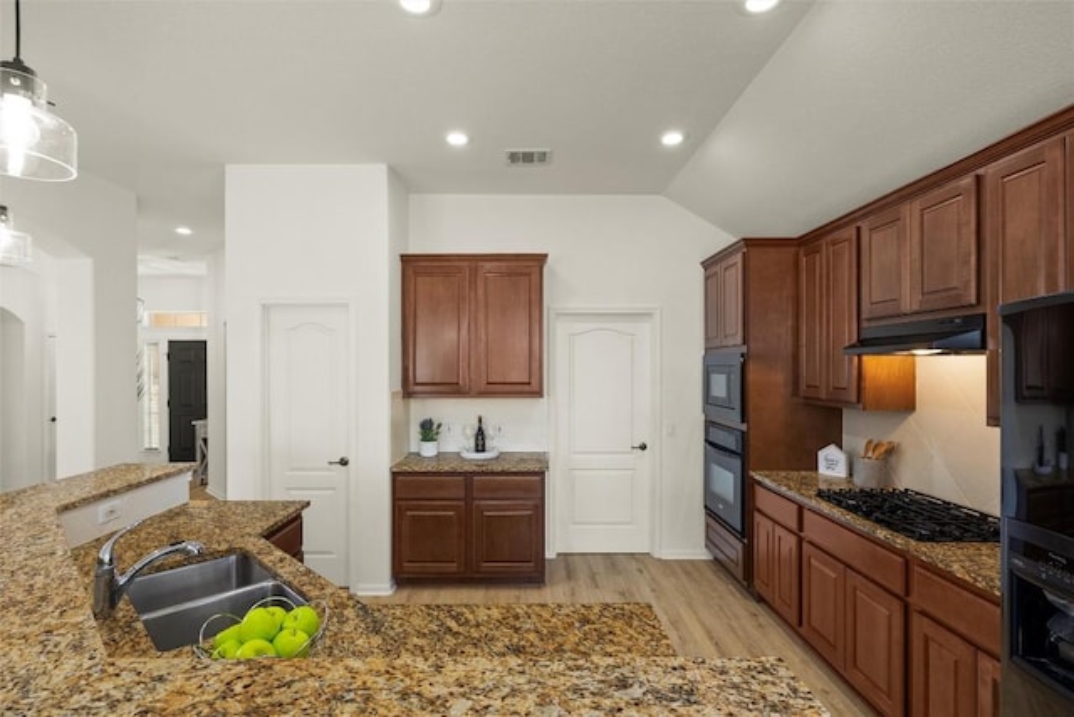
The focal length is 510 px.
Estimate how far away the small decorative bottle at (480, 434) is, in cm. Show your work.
Edge pixels: (480, 415), (480, 453)
True size ≈ 30.8 cm
Size in the image = 453 - 415 = 38 px
Distance from the camera = focal length × true size / size in the image = 510 × 30.8 / 38 = 413.4 cm
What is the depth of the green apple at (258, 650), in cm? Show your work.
Edge pixels: (236, 652), (275, 649)
True size ≈ 8.5 cm
Size in the image = √((275 - 236)² + (652 - 649)²) = 39 px
Distance from the camera = focal length × true size / size in the image = 510 × 8.5 / 39 = 111.2 cm
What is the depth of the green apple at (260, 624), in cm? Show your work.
Edge pixels: (237, 625), (281, 625)
True size ≈ 10.2 cm
Size in the image = 281 - 237 = 44 px
Distance from the camera = focal length × true size / size in the image = 510 × 10.2 / 44 = 118.2 cm
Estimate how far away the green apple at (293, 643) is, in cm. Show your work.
Edge pixels: (272, 642), (309, 642)
True size ≈ 8.5 cm
Size in the image = 309 - 272 = 37 px
Distance from the camera = focal length × true size / size in the image = 510 × 8.5 / 37 = 117.2 cm
